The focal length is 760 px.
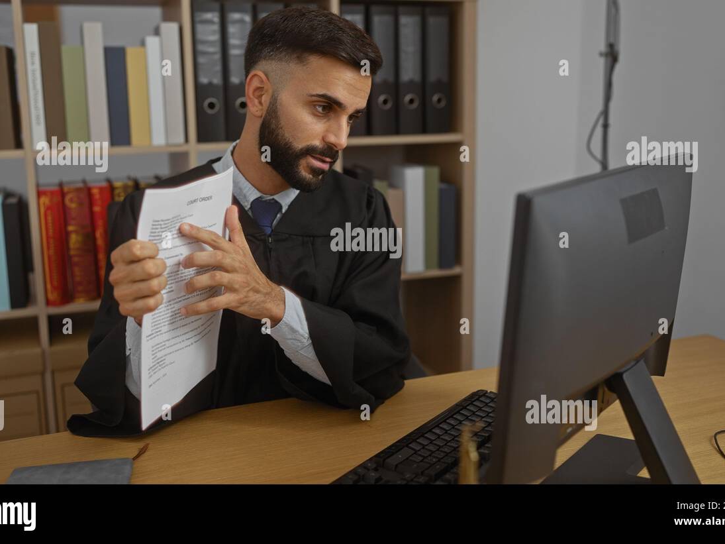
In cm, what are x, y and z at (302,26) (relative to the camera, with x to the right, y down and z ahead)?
(-13, -52, 161)

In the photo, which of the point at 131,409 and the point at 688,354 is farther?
the point at 688,354

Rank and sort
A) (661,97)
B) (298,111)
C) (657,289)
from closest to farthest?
(657,289), (298,111), (661,97)

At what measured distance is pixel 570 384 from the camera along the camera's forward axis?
924 millimetres

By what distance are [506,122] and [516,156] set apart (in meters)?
0.14

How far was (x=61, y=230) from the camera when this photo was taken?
2.32 meters

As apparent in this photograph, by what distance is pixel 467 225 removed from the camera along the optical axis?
2.74m

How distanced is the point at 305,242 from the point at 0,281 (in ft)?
3.74

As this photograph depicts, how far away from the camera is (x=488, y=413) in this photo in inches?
53.1

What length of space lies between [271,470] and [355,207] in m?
0.76

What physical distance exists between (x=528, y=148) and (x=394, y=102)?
779mm

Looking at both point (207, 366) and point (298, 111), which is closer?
point (207, 366)

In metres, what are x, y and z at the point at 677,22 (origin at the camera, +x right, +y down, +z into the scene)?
(1.03, -0.81, 2.47)

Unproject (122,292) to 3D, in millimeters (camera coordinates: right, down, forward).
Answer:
(-327, 28, 1036)

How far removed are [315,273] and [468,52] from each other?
127 cm

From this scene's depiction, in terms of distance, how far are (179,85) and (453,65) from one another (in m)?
0.96

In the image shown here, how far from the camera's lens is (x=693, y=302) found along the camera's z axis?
8.13 ft

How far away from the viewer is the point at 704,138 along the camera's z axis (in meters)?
2.38

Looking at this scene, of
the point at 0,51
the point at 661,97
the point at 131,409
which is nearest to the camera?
the point at 131,409

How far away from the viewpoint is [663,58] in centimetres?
255

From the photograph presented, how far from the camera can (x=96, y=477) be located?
3.69 feet

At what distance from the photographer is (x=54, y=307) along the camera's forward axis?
234 centimetres
